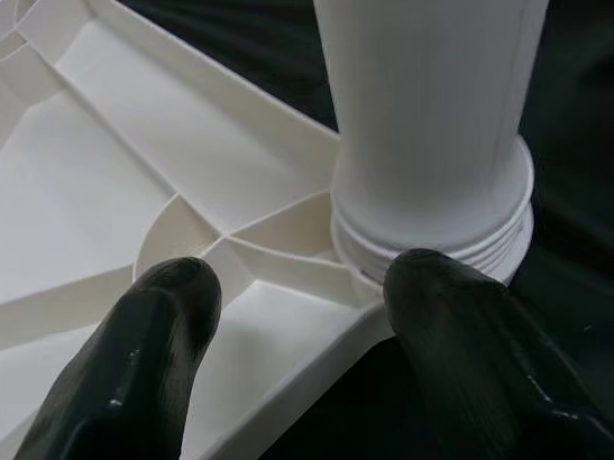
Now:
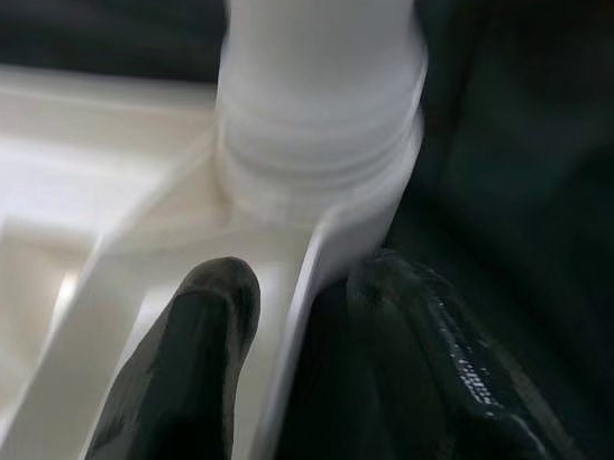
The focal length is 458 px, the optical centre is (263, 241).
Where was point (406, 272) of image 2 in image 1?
on the gripper
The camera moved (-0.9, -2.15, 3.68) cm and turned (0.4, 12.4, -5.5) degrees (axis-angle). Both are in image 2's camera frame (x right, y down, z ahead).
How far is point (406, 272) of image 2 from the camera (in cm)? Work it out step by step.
Match in image 1: it moves with the camera, so can't triangulate
Estimated depth ≈ 7.9 cm
